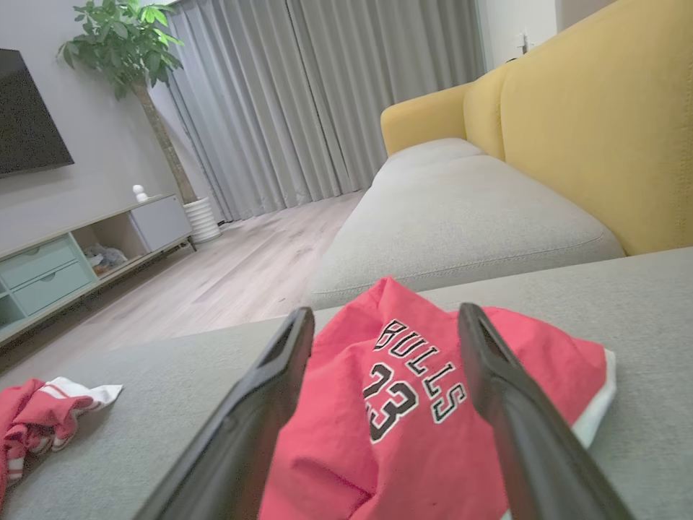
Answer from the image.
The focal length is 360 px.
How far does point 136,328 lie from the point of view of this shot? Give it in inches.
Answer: about 70.5 in
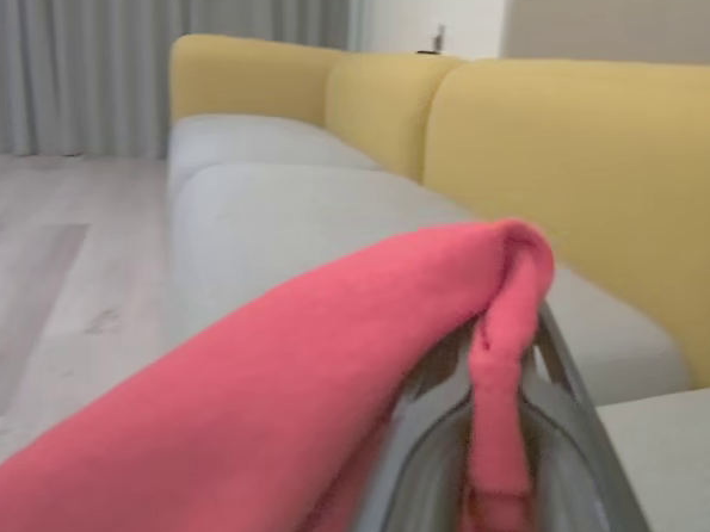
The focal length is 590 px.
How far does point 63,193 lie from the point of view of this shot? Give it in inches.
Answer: about 102.5 in
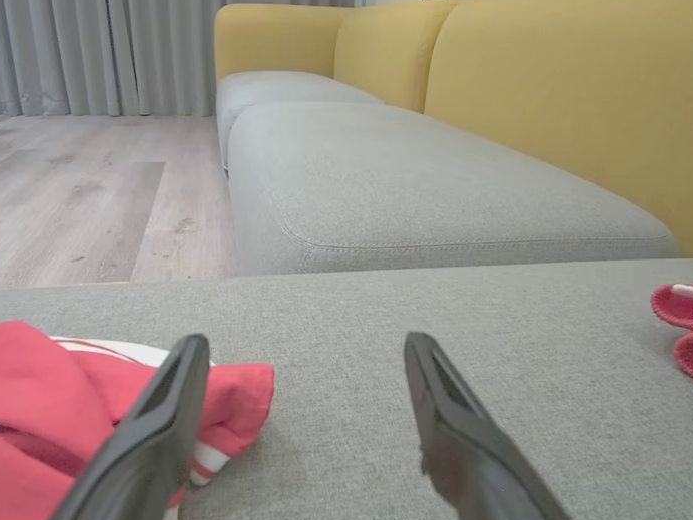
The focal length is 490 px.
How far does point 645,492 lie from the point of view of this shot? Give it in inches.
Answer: about 7.8 in
